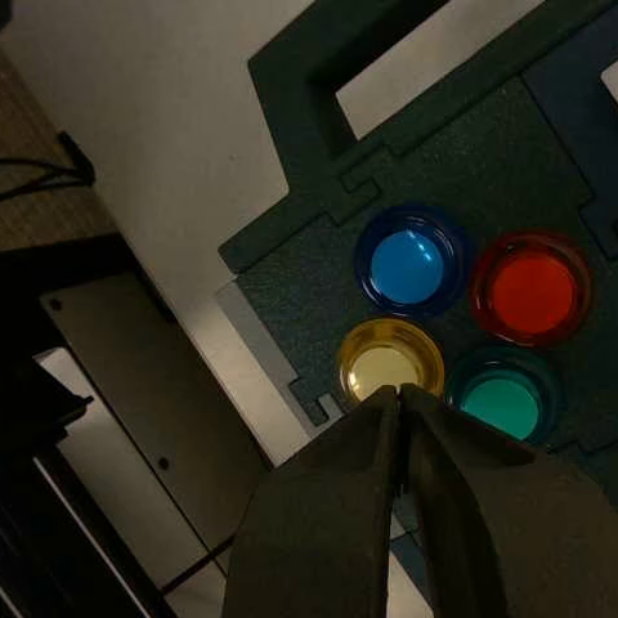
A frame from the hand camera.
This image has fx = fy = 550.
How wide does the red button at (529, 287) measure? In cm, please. 3.0 centimeters
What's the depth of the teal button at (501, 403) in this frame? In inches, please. 5.9 inches
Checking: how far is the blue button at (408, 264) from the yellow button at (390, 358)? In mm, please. 28 millimeters
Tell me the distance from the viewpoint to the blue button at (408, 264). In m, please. 0.148 meters
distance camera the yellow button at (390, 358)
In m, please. 0.157 meters
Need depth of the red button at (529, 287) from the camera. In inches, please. 5.6 inches
